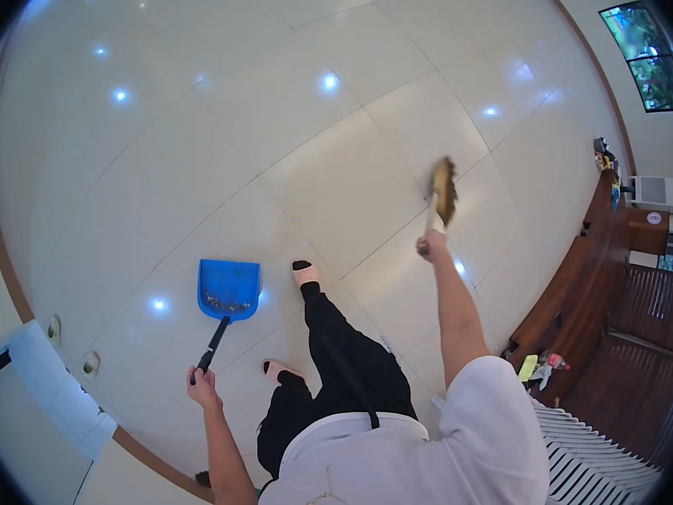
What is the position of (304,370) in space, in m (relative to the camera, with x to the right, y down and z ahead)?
(-0.156, 0.574, 1.160)

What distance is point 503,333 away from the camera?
149.8 cm

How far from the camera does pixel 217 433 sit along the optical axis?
374 millimetres

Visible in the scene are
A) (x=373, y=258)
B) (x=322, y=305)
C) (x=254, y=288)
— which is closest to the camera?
(x=322, y=305)

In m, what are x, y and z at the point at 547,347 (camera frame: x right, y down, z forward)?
(1.633, 0.740, 1.388)

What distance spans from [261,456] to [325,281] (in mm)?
826

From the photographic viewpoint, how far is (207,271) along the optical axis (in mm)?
1014

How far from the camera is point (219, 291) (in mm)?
1020

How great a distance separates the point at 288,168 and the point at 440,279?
0.863 metres

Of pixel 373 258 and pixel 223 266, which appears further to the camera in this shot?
pixel 373 258

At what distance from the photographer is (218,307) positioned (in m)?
1.034

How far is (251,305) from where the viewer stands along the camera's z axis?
1040 millimetres

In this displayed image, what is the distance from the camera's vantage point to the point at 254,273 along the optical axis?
3.428 feet

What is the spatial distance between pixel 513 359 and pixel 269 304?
1737 millimetres

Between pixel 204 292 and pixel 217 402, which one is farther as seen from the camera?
pixel 204 292

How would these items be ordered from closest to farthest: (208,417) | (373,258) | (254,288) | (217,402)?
(208,417) < (217,402) < (254,288) < (373,258)

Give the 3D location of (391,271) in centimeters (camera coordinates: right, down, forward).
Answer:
(26.9, 9.2, 124.8)

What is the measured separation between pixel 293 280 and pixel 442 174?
2.973ft

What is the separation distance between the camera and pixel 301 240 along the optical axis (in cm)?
115.0

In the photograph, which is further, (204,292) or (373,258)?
(373,258)

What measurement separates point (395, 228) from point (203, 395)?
1.042 meters

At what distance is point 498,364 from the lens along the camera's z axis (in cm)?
22.6

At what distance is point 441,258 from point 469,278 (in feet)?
3.454
